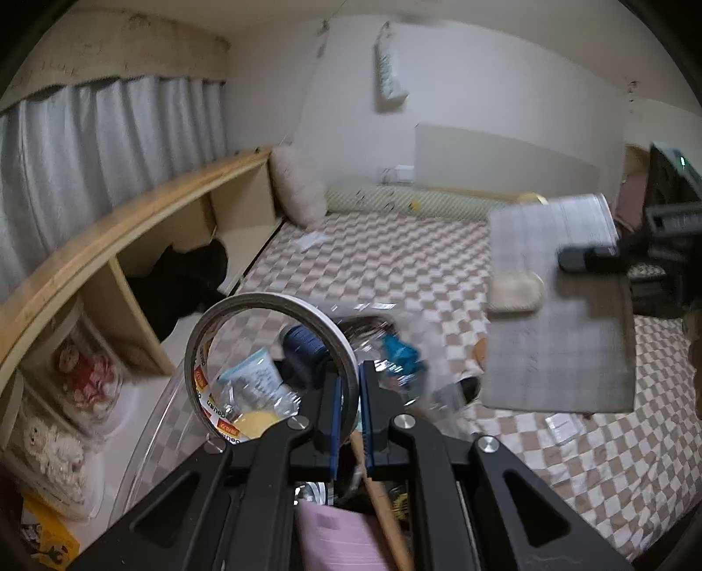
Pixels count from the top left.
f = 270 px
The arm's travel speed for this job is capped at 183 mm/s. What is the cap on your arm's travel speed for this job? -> The arm's travel speed is capped at 183 mm/s.
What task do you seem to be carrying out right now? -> I seem to be moving a roll of tape over a clear container of assorted items, either picking it out or putting it in.
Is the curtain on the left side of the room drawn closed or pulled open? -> The grey curtain on the left is drawn closed.
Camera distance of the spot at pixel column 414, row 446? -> The depth is 6.7 cm.
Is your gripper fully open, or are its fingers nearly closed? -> The gripper's fingers are nearly closed, with only a narrow gap between the tips.
